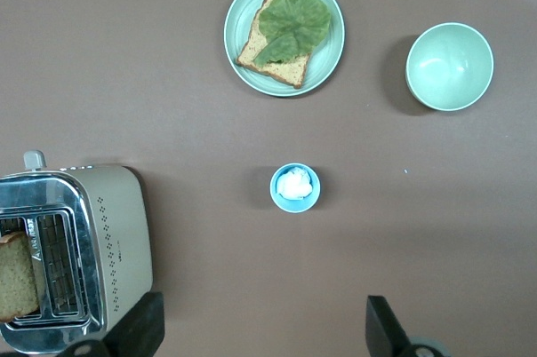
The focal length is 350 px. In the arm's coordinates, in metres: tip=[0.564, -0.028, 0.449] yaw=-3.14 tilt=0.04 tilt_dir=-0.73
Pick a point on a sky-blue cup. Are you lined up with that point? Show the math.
Sky-blue cup: pixel (293, 206)
Spot straight below the gripper: (288, 205)
Error right in the image: about 0.008 m
Error up in the image: about -0.002 m
Image right, in the arm's axes = (cos(yaw), sin(yaw)) = (cos(-3.14), sin(-3.14)) = (-1.000, -0.002)
Image up, in the arm's axes = (-sin(yaw), cos(yaw)) = (0.002, -1.000)
Move = error right * image right + error up * image up = 0.008 * (-1.000, -0.002) + (-0.002) * (0.002, -1.000) = (-0.008, 0.002) m
Goal = tip + move = (0.564, -0.028) + (-0.008, 0.002) = (0.556, -0.026) m
Length of the move = sqrt((-0.008)^2 + 0.002^2) = 0.008 m
Lined up (within 0.02 m)? 0.008 < 0.02, so yes
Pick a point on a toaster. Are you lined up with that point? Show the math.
Toaster: pixel (82, 215)
Spot straight below the gripper: (288, 205)
Error right in the image: about -0.269 m
Error up in the image: about 0.008 m (as if seen from straight overhead; perspective puts the point's pixel below the landing spot)
Image right, in the arm's axes = (cos(yaw), sin(yaw)) = (cos(-3.14), sin(-3.14)) = (-1.000, -0.002)
Image up, in the arm's axes = (-sin(yaw), cos(yaw)) = (0.002, -1.000)
Move = error right * image right + error up * image up = -0.269 * (-1.000, -0.002) + 0.008 * (0.002, -1.000) = (0.269, -0.007) m
Goal = tip + move = (0.564, -0.028) + (0.269, -0.007) = (0.833, -0.035) m
Length of the move = sqrt(0.269^2 + (-0.007)^2) = 0.269 m
Lined up (within 0.02 m)? 0.269 >= 0.02, so no
